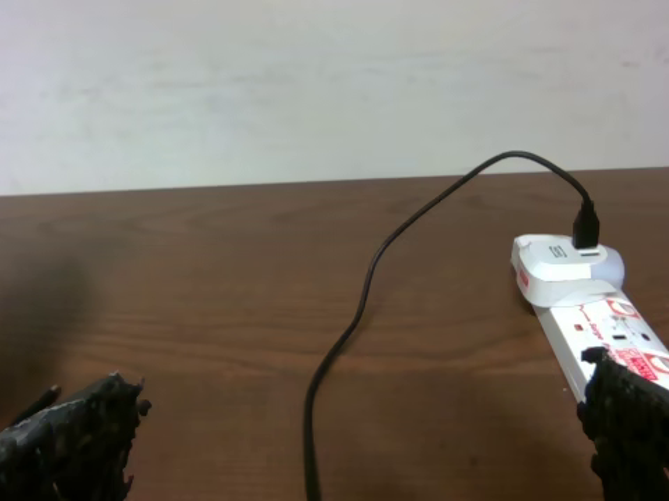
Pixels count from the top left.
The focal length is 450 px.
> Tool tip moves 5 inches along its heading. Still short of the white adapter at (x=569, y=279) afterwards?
yes
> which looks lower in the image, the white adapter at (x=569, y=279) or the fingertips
the fingertips
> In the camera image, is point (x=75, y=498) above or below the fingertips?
below
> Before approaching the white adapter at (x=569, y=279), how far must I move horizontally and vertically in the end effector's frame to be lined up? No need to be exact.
right: 16 centimeters / down: 8 centimeters
